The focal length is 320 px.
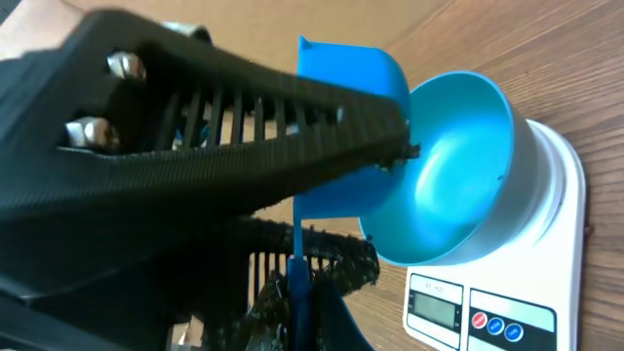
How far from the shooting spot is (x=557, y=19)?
1.015 ft

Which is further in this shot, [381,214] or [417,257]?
[381,214]

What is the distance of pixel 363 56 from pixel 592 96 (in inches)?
10.79

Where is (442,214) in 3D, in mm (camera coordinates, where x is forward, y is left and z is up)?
(313, -132, -39)

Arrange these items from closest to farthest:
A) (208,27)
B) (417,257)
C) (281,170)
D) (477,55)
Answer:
1. (281,170)
2. (417,257)
3. (477,55)
4. (208,27)

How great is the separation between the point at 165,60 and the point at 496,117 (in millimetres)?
280

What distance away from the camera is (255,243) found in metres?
0.14

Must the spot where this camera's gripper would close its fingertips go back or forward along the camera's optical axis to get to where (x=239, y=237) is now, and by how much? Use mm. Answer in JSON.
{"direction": "forward", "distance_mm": 48}

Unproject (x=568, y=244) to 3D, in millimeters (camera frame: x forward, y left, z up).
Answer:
(220, -183, -49)

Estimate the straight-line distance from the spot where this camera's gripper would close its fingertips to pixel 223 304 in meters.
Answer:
0.05

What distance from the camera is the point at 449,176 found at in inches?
12.46

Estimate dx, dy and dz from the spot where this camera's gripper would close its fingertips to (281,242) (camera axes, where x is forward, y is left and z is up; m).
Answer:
(0.045, 0.012, 0.005)

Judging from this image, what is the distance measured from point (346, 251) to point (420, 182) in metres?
0.23

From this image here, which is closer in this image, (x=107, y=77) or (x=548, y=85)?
(x=107, y=77)

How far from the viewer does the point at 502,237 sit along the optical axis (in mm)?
223

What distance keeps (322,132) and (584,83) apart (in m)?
0.32

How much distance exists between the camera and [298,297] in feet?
0.24

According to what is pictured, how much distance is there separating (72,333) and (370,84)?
0.291 feet

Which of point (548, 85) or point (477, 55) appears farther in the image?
point (477, 55)

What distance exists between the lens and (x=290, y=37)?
68.1 centimetres

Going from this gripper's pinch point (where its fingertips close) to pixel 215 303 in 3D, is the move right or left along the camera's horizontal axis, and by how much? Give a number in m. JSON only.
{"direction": "left", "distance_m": 0.037}

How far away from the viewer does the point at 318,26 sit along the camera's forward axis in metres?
0.63

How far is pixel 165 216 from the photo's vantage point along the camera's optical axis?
4.7 centimetres

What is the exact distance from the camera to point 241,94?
7.5cm

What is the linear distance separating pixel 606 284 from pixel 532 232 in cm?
5.1

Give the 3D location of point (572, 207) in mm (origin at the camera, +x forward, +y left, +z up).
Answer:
(225, -189, -24)

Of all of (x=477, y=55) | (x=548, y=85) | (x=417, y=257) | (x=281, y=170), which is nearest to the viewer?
(x=281, y=170)
